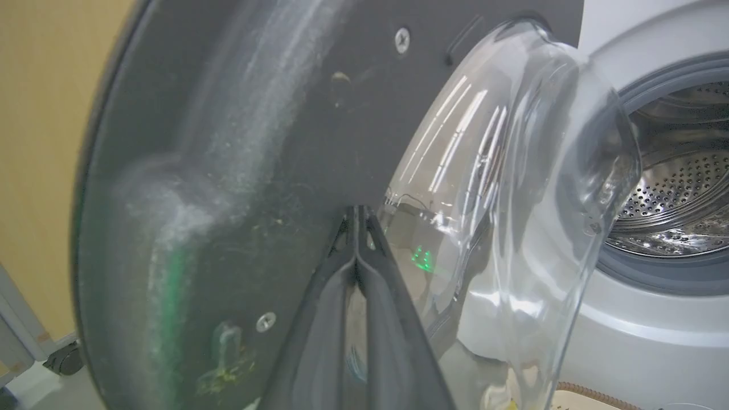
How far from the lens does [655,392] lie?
44.6 centimetres

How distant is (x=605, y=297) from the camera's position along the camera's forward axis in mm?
448

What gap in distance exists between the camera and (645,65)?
0.327m

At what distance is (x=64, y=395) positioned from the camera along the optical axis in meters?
0.568

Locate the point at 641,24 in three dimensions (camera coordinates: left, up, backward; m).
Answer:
(-0.339, 0.209, -0.307)

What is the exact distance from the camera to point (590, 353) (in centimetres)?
47.9

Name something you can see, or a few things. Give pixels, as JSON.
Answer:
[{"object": "door", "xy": [256, 142]}, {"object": "glass bowl", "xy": [512, 171]}]

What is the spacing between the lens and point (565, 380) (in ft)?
1.722

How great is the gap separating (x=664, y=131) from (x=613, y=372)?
1.728 feet

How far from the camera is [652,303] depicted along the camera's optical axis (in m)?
0.415

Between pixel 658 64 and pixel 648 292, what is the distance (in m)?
0.342

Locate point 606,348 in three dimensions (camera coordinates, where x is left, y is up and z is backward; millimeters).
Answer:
(-433, -265, -462)

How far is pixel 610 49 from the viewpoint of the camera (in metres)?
0.337
